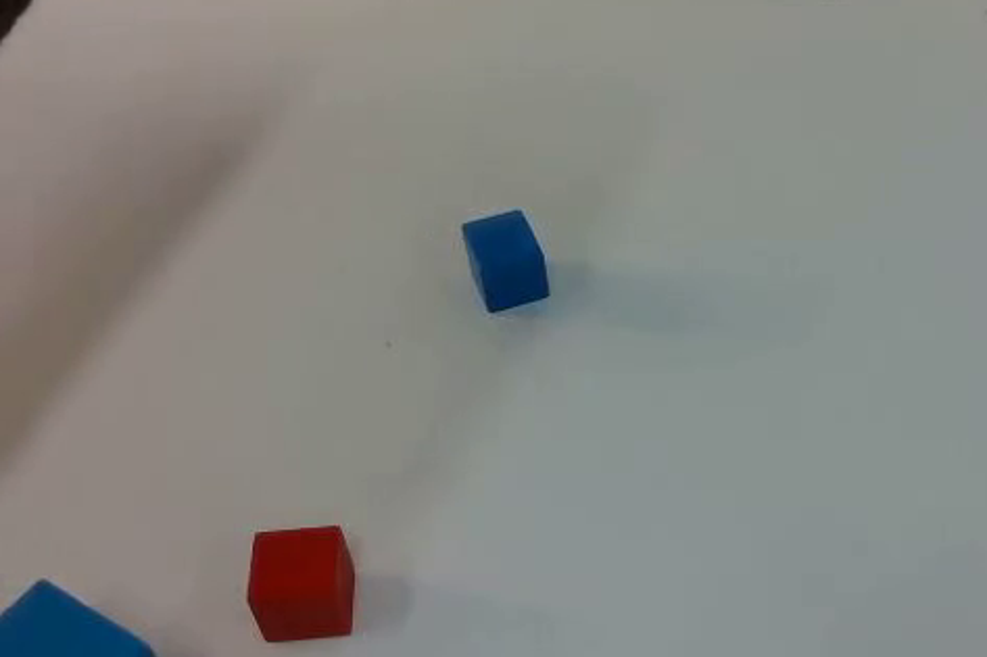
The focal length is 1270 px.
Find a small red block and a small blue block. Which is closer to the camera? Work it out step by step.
Small red block: pixel (301, 585), depth ≈ 42.7 cm
Small blue block: pixel (501, 259), depth ≈ 53.3 cm
Compare the depths: 42.7 < 53.3
Answer: small red block
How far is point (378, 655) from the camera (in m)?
0.443
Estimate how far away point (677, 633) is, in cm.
44.5
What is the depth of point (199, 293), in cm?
56.4
